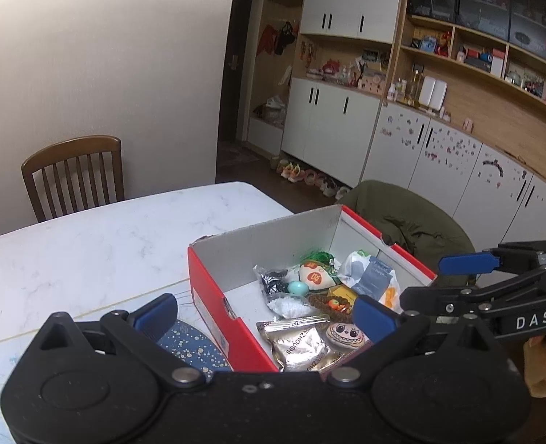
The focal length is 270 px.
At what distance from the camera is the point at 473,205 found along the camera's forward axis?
4.800ft

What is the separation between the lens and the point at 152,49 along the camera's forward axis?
3.046 ft

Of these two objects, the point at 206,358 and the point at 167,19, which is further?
the point at 167,19

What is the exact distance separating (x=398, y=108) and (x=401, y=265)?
176.9 centimetres

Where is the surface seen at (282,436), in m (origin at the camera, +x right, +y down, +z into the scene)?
(0.002, 0.039, 0.038)

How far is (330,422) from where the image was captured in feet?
0.136

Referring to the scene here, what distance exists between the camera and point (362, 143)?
2063 millimetres

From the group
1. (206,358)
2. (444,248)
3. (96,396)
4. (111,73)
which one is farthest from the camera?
(111,73)

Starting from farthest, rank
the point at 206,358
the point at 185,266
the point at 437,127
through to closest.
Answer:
1. the point at 437,127
2. the point at 185,266
3. the point at 206,358

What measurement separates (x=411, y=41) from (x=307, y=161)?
152.4 centimetres

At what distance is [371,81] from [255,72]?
1.456 m

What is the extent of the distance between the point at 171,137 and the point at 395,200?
3.450ft

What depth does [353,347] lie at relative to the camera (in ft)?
0.990

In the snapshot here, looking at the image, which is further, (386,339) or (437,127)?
(437,127)

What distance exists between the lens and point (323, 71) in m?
2.387

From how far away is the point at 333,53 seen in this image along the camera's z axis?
2312 millimetres

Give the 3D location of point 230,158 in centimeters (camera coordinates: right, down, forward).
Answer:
(-46.8, -69.5, 290.1)

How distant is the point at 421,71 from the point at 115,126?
2.195m

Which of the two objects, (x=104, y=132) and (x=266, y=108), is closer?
(x=104, y=132)

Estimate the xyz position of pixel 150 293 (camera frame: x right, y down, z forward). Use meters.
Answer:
(-0.186, 0.107, 0.372)

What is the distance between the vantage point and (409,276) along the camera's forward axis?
384 mm

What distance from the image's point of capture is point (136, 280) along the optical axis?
0.386 m

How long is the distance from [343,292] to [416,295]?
0.239 m
